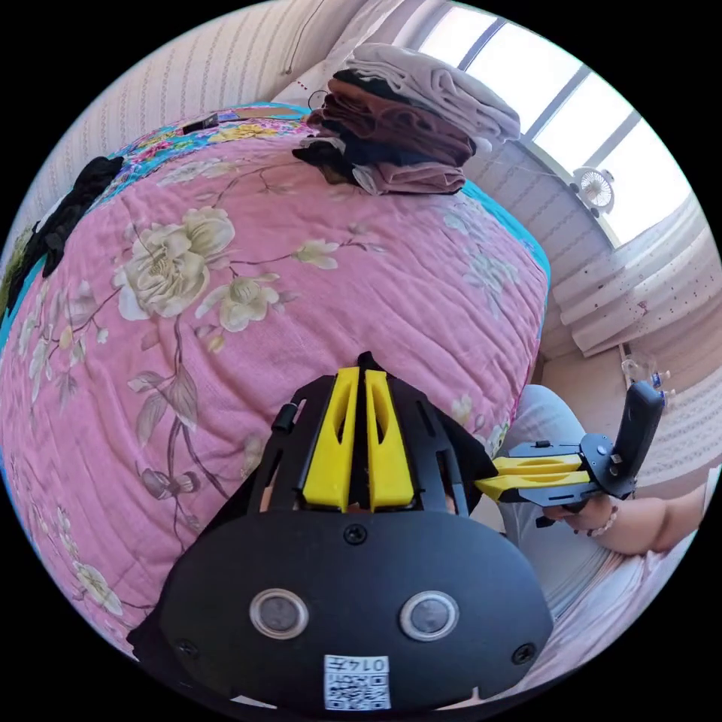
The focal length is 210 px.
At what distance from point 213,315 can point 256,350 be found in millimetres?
56

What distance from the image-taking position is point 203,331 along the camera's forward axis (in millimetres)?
150

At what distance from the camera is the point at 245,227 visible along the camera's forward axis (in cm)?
19.7

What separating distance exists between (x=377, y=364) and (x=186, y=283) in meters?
0.210

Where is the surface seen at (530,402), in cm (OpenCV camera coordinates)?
(29.3, 5.7, 30.6)

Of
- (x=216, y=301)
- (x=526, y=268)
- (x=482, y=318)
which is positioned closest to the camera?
(x=216, y=301)

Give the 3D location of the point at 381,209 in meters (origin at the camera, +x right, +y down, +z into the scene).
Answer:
(0.027, -0.256, 0.282)

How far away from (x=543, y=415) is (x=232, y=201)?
581 millimetres

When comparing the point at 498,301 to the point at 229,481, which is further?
the point at 498,301

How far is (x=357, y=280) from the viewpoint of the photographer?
212 mm

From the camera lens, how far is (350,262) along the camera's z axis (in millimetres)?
218

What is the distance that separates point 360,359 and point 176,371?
159 mm

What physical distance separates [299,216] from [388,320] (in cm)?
18.7

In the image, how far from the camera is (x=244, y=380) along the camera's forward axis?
0.490 ft

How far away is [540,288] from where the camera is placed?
1.279ft

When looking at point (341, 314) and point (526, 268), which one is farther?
point (526, 268)

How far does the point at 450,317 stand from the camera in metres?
0.237

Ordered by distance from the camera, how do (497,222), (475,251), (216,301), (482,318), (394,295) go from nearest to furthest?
(216,301) → (394,295) → (482,318) → (475,251) → (497,222)

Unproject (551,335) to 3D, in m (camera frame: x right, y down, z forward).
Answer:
(1.438, -0.270, 1.244)

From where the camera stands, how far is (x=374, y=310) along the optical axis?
20.5 cm

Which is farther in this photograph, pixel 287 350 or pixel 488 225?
pixel 488 225

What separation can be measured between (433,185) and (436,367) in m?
0.408

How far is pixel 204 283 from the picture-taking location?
163mm
